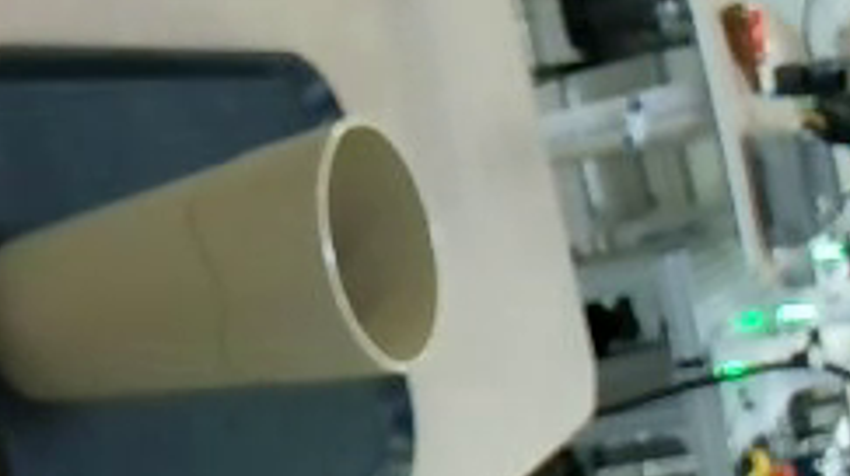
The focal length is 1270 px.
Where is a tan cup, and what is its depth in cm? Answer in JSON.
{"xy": [278, 264], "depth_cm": 39.2}
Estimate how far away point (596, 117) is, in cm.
238.7
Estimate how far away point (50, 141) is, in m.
0.527
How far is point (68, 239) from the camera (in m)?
0.449
